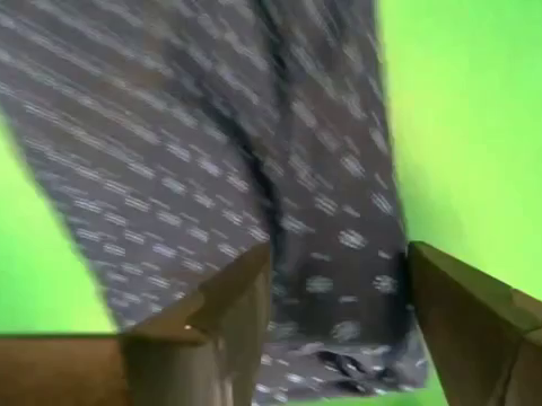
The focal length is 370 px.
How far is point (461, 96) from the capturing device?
20.0 centimetres

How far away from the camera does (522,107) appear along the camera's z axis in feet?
0.633

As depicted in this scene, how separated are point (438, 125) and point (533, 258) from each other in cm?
9.6

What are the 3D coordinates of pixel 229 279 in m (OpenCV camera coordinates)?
(-0.009, 0.016, 0.079)

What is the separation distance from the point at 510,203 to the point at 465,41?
0.320 feet

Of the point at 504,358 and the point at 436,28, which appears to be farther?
the point at 436,28

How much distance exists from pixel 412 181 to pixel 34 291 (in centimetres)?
27.0

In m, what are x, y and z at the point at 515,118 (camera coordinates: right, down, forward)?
(0.140, -0.048, 0.194)

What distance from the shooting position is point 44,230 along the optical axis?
264 millimetres

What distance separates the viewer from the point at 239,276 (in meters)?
0.080

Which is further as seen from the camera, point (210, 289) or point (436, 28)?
point (436, 28)

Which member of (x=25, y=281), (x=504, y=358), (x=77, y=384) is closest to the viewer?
(x=77, y=384)

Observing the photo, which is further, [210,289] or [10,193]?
[10,193]

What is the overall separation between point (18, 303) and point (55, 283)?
0.037m

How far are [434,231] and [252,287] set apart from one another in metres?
0.166

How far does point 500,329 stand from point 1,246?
31.6 cm

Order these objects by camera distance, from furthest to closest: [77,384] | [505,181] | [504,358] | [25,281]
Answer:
[25,281], [505,181], [504,358], [77,384]

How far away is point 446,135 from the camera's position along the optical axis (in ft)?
0.669

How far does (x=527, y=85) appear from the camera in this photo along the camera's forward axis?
19.1 centimetres

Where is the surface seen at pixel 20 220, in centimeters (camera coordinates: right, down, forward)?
(-17.3, 1.2, 26.9)

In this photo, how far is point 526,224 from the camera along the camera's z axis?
197mm

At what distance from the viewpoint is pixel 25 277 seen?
0.274 m

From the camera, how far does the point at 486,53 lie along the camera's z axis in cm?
19.6
